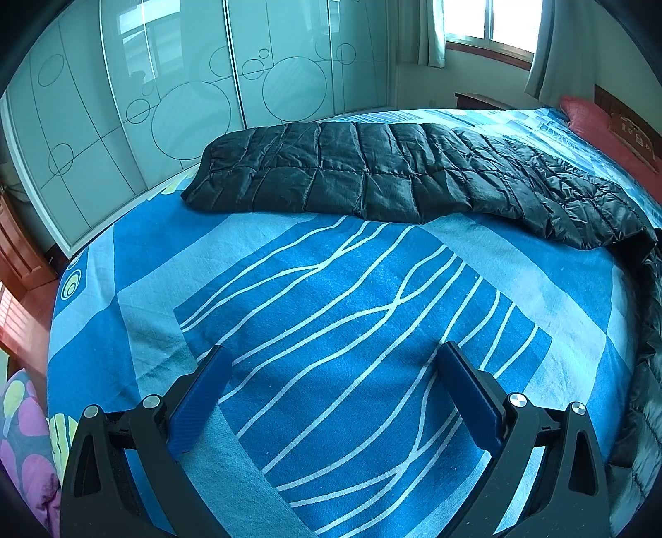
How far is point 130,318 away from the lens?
0.110 metres

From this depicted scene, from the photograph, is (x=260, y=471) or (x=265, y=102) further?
(x=265, y=102)

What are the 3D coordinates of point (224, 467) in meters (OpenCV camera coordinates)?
(-0.041, 0.072, 0.069)

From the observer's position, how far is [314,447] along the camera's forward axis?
7.6cm

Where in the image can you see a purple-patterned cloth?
(21,435)

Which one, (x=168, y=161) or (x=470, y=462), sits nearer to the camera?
(x=470, y=462)

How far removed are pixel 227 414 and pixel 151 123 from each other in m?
1.636

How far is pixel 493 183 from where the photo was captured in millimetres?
160

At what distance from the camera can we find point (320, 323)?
4.32 inches

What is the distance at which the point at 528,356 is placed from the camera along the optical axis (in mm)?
88

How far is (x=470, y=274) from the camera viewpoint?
4.74 inches

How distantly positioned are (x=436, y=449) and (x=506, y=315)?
2.84 inches

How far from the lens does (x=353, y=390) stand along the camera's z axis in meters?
0.090

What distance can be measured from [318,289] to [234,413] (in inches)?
2.70

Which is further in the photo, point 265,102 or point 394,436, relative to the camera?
point 265,102

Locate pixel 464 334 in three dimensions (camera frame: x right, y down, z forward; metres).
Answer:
(0.059, 0.026, 0.101)

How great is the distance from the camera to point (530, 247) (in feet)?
0.423

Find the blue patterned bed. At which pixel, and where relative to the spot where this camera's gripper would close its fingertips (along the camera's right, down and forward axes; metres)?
(331, 298), offset (-0.001, -0.025, -0.013)

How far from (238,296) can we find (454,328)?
10.3 centimetres
